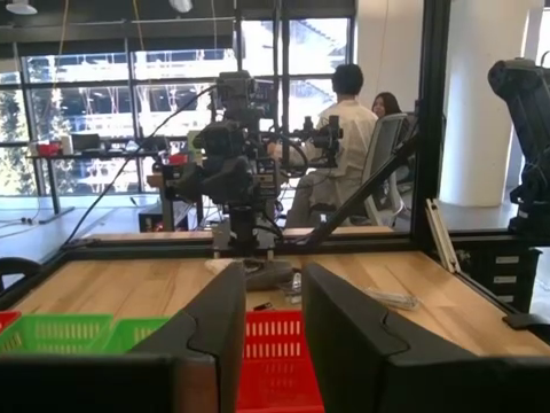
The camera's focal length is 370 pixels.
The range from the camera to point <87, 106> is 395.6 cm.
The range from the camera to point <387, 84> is 386.6 cm.
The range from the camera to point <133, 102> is 395.6 cm.
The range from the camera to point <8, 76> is 385.0 cm.
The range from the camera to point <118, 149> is 394.7 cm.
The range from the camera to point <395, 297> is 55.4 cm.
